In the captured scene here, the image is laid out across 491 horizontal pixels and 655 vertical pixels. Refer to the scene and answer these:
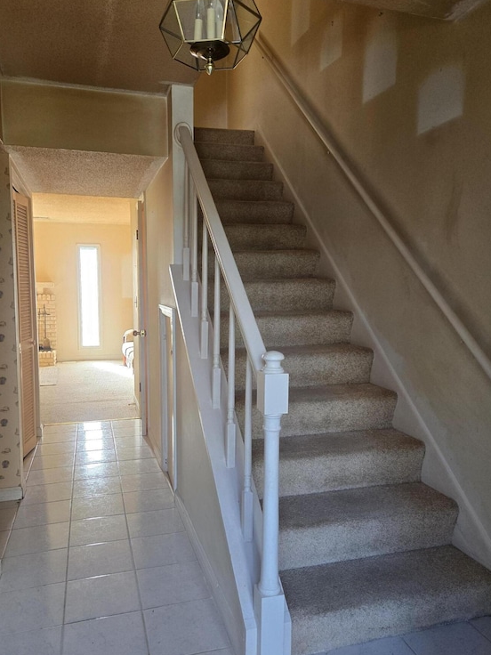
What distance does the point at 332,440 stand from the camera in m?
2.45

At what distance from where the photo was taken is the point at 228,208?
3.63m

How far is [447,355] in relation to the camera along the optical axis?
222cm

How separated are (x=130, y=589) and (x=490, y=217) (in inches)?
88.8

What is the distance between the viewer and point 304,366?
2.73 m

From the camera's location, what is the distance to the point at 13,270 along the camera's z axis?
336cm

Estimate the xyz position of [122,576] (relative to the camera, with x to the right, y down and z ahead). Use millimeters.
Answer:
(-599, 1209, 2364)

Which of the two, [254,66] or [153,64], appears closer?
[153,64]

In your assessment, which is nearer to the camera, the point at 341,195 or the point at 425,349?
the point at 425,349

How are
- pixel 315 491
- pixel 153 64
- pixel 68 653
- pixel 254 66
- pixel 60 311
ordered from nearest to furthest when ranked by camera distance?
1. pixel 68 653
2. pixel 315 491
3. pixel 153 64
4. pixel 254 66
5. pixel 60 311

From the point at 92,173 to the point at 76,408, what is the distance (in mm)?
2979

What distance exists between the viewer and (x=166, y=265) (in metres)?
3.35

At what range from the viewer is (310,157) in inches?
139

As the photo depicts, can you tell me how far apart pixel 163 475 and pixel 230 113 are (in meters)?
4.00

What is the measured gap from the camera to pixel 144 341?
457 centimetres

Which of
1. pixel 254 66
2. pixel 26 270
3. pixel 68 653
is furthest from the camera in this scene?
pixel 254 66

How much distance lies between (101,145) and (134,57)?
627mm

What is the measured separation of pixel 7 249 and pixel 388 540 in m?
2.90

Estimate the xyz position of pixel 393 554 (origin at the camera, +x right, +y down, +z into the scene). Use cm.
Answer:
(65, 99, 214)

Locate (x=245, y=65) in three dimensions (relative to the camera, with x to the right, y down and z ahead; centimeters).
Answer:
(0, -261, 502)

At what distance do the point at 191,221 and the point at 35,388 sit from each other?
8.08 feet

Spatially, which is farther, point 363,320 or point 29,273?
point 29,273

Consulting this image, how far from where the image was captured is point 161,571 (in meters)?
2.40
